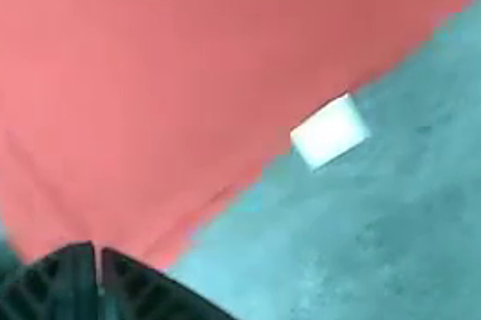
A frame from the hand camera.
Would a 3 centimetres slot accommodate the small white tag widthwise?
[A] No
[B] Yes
B
